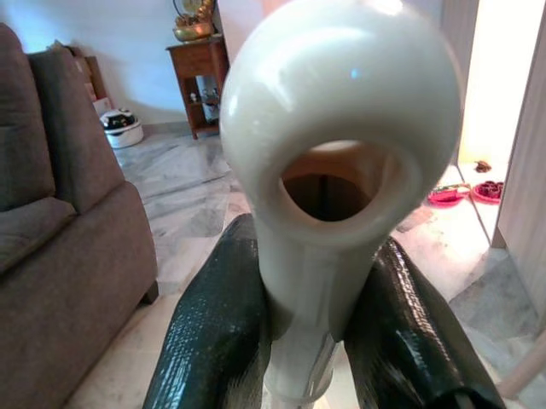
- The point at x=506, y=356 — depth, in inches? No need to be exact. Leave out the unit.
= 32
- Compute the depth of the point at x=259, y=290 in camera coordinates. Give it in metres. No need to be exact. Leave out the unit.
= 0.06
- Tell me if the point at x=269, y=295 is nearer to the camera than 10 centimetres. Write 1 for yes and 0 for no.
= 1
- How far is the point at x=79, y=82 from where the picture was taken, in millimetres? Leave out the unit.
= 854
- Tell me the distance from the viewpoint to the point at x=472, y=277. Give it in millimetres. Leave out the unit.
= 1051
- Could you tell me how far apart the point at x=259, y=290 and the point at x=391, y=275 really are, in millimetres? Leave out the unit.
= 25
